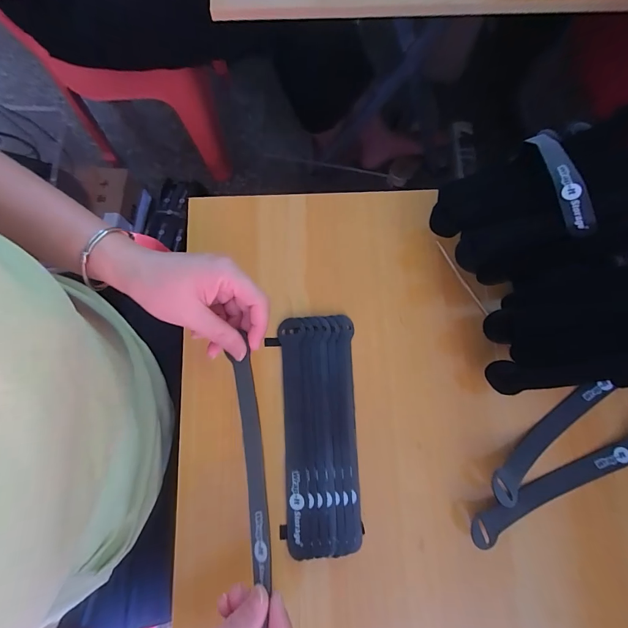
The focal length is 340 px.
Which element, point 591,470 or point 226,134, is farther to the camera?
point 226,134

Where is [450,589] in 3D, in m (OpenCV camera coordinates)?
(0.198, 0.399, 0.496)

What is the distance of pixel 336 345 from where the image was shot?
323 millimetres

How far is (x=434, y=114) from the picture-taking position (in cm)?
101.7

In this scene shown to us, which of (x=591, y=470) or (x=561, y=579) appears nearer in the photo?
(x=591, y=470)

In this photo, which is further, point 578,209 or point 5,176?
point 578,209

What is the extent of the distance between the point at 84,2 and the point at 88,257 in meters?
0.565

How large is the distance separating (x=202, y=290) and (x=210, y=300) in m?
0.011

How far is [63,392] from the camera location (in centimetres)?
18.4

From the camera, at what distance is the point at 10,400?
0.158 metres

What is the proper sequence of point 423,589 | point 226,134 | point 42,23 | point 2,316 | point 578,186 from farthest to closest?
1. point 226,134
2. point 42,23
3. point 423,589
4. point 578,186
5. point 2,316

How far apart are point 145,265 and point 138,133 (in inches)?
36.41

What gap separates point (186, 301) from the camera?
0.260 metres

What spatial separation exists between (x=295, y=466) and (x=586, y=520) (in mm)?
449

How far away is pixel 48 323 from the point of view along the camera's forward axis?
18.0cm

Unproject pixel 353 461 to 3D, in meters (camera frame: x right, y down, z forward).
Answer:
(0.035, 0.132, 0.307)

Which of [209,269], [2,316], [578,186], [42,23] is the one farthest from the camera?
[42,23]

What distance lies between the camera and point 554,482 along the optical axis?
0.314 m

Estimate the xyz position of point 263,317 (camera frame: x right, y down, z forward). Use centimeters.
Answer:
(-3.9, 0.3, 26.3)

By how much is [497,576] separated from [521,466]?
0.315 metres

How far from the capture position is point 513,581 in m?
0.474

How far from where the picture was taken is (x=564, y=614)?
42.3 cm

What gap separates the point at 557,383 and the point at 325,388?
19.9 centimetres
